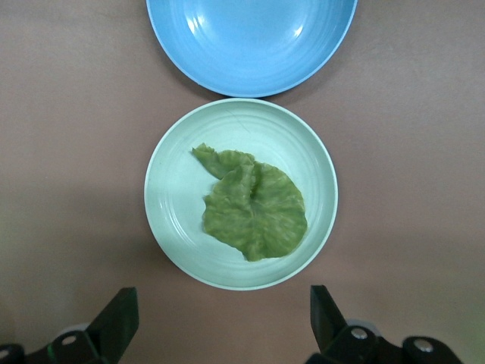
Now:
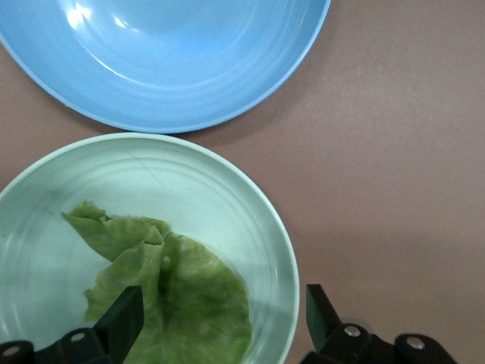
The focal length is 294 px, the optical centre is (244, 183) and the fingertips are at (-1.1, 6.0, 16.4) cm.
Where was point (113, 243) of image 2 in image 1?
[221, 167]
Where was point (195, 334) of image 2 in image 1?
[273, 221]
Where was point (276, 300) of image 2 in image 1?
[323, 203]
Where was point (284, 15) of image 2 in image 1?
[325, 18]
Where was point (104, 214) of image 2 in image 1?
[214, 151]
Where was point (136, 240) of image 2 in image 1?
[235, 165]
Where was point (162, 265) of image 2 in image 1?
[251, 180]
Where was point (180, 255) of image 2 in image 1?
[262, 174]
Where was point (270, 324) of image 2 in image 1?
[319, 217]
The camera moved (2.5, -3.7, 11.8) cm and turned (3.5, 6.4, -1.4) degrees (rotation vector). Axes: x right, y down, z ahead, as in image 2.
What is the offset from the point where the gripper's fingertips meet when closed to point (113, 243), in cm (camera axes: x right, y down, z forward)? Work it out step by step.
In image 1: (221, 167)
Lens distortion: small
With the camera's turn undone = (221, 167) rotated by (-3.5, -6.4, 1.4) degrees = (188, 184)
Parallax in x = 188 - 113 = 75 px
Pixels from centre = 188 - 244 = -56 px
Depth = (focal length * move right - pixels from centre * move ahead) / parallax = (294 * 2.5 - (-56) * 11.8) / 75 = (735 - (-660.8)) / 75 = 1395.8 / 75 = 18.6 cm
Right of the camera = (x - centre x) * depth / focal length = (113 - 244) * 18.6 / 294 = -8.3 cm
Down from the camera = (y - centre y) * depth / focal length = (243 - 183) * 18.6 / 294 = 3.8 cm
Offset = (right, down, depth) - fingertips = (-8.3, 3.8, 18.6) - (-1.1, 6.0, 16.4) = (-7.2, -2.2, 2.2) cm
Between the fingers? no
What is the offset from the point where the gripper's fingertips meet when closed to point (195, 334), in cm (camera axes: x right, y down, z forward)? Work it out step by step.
In image 1: (273, 221)
Lens distortion: small
With the camera's turn undone = (273, 221) rotated by (-3.5, -6.4, 1.4) degrees = (239, 240)
Parallax in y = 240 - 334 = -94 px
Pixels from centre = 240 - 183 = 57 px
Depth = (focal length * move down - pixels from centre * move ahead) / parallax = (294 * (-3.7) - 57 * 11.8) / (-94) = (-1087.8 - 672.6) / (-94) = -1760.4 / (-94) = 18.7 cm
Right of the camera = (x - centre x) * depth / focal length = (195 - 244) * 18.7 / 294 = -3.1 cm
Down from the camera = (y - centre y) * depth / focal length = (334 - 183) * 18.7 / 294 = 9.6 cm
Offset = (right, down, depth) - fingertips = (-3.1, 9.6, 18.7) - (-1.1, 6.0, 16.4) = (-2.0, 3.6, 2.3) cm
Between the fingers? no
